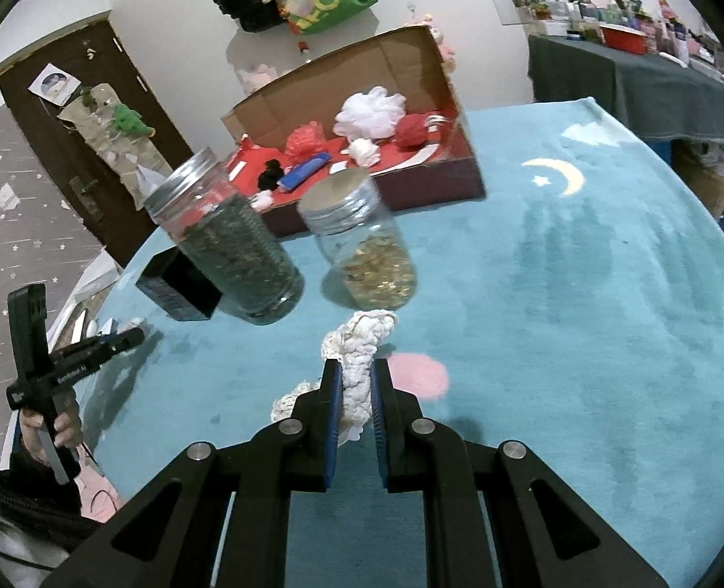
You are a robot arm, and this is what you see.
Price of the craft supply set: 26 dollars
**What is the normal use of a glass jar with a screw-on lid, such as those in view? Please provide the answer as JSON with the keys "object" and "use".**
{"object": "lidded jar", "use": "storing small items or food"}

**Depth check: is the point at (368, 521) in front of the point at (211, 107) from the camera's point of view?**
Yes

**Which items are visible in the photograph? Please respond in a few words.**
Two lidded jars, an open box, a black block-like object, a white braided item, gripper jaws

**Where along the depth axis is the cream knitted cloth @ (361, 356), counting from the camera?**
130 mm

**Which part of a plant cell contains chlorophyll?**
Chlorophyll is contained in the chloroplasts of a plant cell.

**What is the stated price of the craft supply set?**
The craft supply set is priced at 26 dollars.

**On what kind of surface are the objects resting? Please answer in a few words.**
A table covered with blue cloth

